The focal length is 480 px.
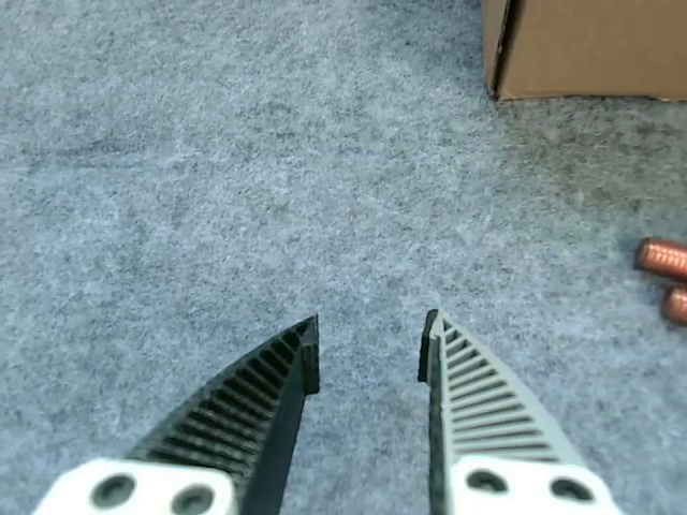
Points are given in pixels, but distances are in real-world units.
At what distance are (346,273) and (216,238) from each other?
0.044 m

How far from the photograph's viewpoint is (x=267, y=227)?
15.5 centimetres

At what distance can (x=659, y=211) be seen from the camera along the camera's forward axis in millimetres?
139

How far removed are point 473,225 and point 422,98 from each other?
47 mm

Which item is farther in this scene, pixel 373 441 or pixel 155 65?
pixel 155 65

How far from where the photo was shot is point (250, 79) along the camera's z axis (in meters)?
0.171

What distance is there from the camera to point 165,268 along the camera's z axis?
0.157 metres

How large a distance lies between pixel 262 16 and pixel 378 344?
12.6cm

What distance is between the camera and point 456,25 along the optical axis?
6.51 inches

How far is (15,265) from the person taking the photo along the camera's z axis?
16.4 cm

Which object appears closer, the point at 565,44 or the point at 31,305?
the point at 565,44

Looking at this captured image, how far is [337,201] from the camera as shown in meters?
0.154

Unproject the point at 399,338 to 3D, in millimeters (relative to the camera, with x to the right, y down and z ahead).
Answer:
(17, 24, 140)

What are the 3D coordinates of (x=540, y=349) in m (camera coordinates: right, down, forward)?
(0.055, 0.026, 0.134)

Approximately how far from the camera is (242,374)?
0.339ft

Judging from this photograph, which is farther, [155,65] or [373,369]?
[155,65]

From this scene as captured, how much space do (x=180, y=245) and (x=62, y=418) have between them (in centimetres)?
6.3
